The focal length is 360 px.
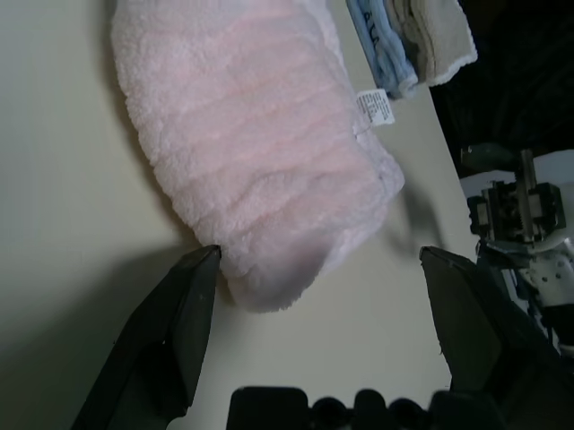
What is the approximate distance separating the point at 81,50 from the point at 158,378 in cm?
10.7

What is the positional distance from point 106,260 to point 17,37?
69 mm

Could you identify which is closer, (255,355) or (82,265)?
(82,265)

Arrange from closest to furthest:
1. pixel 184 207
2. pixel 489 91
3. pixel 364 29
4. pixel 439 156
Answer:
pixel 184 207 → pixel 364 29 → pixel 439 156 → pixel 489 91

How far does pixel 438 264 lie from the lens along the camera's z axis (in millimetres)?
108

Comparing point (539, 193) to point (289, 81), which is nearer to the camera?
point (289, 81)

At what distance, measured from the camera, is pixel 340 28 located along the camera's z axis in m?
0.351

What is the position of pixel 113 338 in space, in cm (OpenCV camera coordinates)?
(-5.2, 3.5, 10.5)

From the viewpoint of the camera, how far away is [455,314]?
0.097 metres

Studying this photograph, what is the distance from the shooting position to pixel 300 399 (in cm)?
6.4

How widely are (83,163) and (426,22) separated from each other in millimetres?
373

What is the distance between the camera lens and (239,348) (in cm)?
14.2

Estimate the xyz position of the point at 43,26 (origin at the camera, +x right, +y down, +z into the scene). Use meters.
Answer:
(-0.075, -0.060, 0.108)

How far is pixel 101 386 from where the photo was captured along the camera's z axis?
0.211 feet

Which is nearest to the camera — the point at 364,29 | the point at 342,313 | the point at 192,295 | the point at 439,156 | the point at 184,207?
the point at 192,295

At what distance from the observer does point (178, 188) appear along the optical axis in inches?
5.05

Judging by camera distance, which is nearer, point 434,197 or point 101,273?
point 101,273

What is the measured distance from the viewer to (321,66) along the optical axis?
162 millimetres

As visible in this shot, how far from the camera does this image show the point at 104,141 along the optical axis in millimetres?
116

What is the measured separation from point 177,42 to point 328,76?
0.229ft

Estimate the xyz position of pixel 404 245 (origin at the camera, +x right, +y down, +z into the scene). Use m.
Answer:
(0.114, 0.025, 0.341)

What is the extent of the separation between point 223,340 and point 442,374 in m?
0.274

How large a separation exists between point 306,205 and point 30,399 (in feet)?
0.336
